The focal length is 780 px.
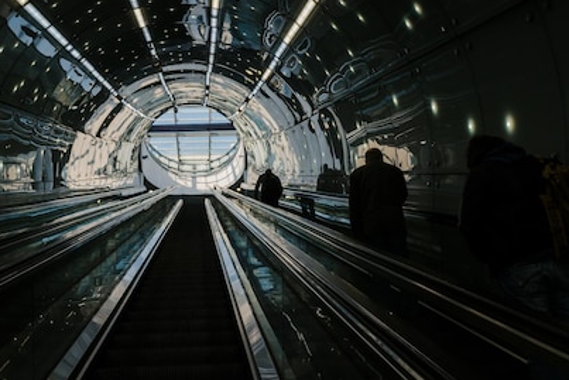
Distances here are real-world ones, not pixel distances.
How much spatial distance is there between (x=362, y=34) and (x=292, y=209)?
9.10 m

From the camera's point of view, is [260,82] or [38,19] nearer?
[38,19]

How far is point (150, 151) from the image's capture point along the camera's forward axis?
52518 millimetres

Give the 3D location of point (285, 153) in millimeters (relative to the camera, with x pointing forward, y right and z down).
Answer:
(24682, 38, -1154)

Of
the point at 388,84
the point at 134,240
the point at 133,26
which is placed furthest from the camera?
the point at 133,26

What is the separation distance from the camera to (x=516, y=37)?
6.20 meters

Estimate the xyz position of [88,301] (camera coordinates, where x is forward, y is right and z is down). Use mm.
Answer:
(7182, -1847, 1048)

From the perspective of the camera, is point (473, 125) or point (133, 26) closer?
point (473, 125)

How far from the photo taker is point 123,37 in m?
15.6

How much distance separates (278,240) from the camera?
6.22 metres

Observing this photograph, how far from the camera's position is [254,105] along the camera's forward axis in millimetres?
25880

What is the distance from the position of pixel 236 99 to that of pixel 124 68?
9.90 meters

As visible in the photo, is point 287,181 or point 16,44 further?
point 287,181

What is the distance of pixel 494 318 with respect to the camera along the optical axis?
8.09 ft

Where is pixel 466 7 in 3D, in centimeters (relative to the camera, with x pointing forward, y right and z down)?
(688, 156, -156)

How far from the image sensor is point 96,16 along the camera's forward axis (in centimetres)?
1299

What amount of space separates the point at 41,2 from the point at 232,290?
5044 mm

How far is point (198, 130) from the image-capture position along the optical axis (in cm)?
4999

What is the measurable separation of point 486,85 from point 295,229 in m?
2.12

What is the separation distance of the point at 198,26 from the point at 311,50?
3579 millimetres

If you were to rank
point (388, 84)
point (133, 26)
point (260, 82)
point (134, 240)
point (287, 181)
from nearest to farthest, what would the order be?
point (388, 84) → point (134, 240) → point (133, 26) → point (260, 82) → point (287, 181)

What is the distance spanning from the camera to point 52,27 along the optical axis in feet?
39.4

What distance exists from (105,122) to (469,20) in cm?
1934
